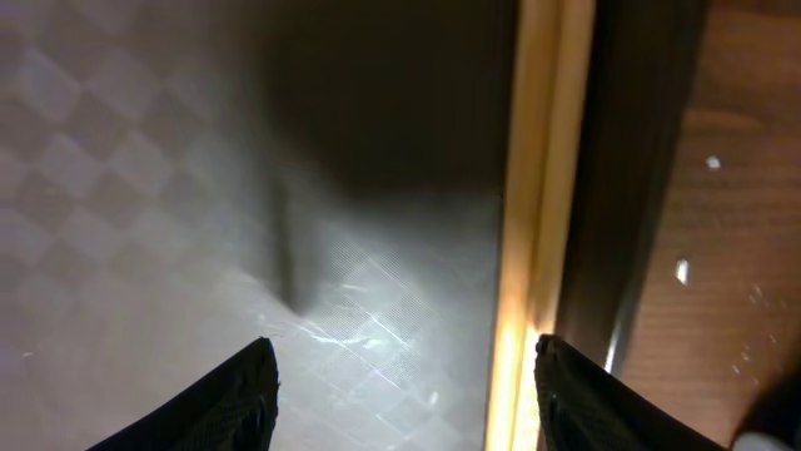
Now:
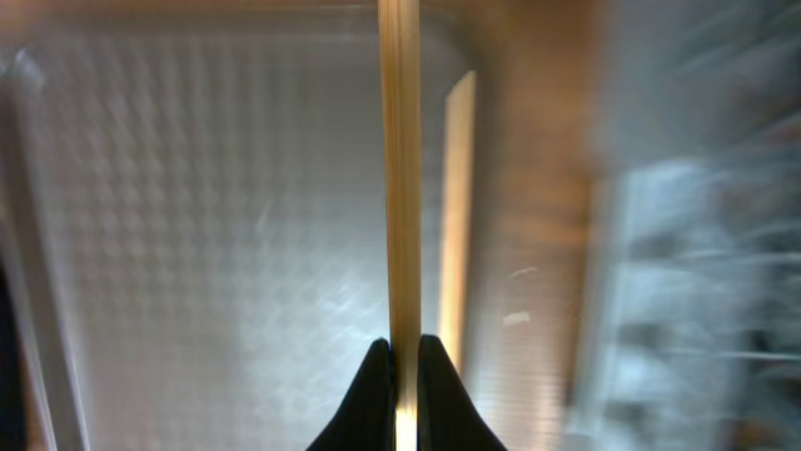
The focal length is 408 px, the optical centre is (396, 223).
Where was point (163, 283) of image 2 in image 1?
out of view
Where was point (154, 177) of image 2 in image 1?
out of view
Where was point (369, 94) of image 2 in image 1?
out of view
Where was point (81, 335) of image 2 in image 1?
out of view
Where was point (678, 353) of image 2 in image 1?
out of view
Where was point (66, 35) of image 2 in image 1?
out of view
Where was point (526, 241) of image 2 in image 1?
[729, 81]
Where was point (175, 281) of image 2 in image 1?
out of view
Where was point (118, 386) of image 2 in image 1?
out of view
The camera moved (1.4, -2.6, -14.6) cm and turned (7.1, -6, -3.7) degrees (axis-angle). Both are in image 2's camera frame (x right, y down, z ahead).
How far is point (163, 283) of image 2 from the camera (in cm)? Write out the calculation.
Match in image 1: out of view, so can't triangulate
Estimated depth ≈ 26.6 cm
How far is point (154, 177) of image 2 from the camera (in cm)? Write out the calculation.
Match in image 1: out of view, so can't triangulate
Estimated depth ≈ 25.0 cm
